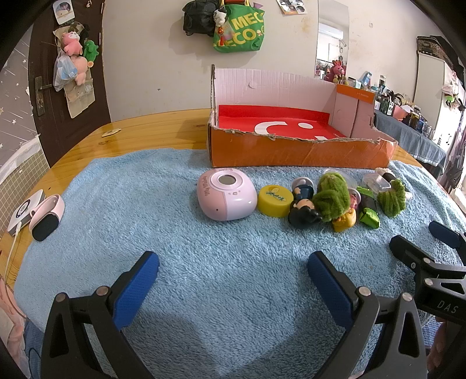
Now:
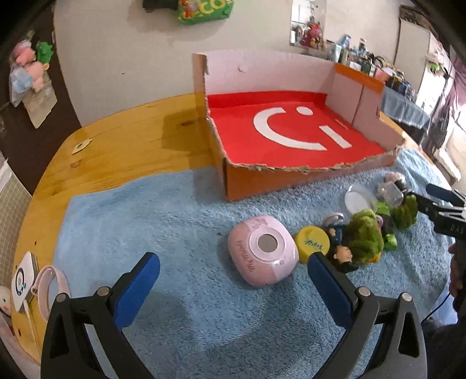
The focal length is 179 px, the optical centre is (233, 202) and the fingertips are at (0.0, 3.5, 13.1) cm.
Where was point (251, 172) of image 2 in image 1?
[227, 134]
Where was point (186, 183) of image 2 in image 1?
[184, 155]
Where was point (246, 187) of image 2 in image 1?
[226, 154]
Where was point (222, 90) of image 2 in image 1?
[232, 101]
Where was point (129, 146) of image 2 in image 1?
[149, 135]
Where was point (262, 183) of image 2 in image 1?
[239, 151]
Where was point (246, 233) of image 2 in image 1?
[212, 172]
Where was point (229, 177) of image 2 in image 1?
[212, 141]
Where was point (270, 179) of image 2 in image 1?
[244, 144]
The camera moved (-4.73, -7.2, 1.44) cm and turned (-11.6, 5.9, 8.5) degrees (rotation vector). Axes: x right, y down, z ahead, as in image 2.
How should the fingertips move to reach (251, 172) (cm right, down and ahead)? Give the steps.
Same point in image 1: (227, 134)
Lens distortion: small
Without the rotation = (227, 134) rotated by (11.6, -5.9, -8.5) degrees = (193, 91)
Parallax in y = 91 - 172 = -81 px
Pixels from centre = 91 - 202 = -111 px
Depth = (focal length * move down - pixels from centre * move ahead) / parallax = (179 * (-7.2) - (-111) * 1.44) / (-81) = (-1288.8 - (-159.84)) / (-81) = -1128.96 / (-81) = 13.9 cm
Right of the camera = (x - centre x) * depth / focal length = (251 - 233) * 13.9 / 179 = 1.4 cm
Down from the camera = (y - centre y) * depth / focal length = (172 - 202) * 13.9 / 179 = -2.3 cm
Offset = (right, down, depth) - fingertips = (1.4, -2.3, 13.9) - (0.0, 3.5, 13.1) = (1.4, -5.8, 0.8) cm
Would the fingertips close on that exact spot? no
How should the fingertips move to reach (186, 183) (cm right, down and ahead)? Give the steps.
Same point in image 1: (184, 155)
Lens distortion: small
Without the rotation = (184, 155) rotated by (11.6, -5.9, -8.5) degrees = (149, 121)
Parallax in y = 121 - 183 = -62 px
Pixels from centre = 121 - 202 = -81 px
Depth = (focal length * move down - pixels from centre * move ahead) / parallax = (179 * (-7.2) - (-81) * 1.44) / (-62) = (-1288.8 - (-116.64)) / (-62) = -1172.16 / (-62) = 18.9 cm
Right of the camera = (x - centre x) * depth / focal length = (186 - 233) * 18.9 / 179 = -5.0 cm
Down from the camera = (y - centre y) * depth / focal length = (183 - 202) * 18.9 / 179 = -2.0 cm
Offset = (right, down, depth) - fingertips = (-5.0, -2.0, 18.9) - (0.0, 3.5, 13.1) = (-5.0, -5.5, 5.8) cm
Would the fingertips close on that exact spot? no
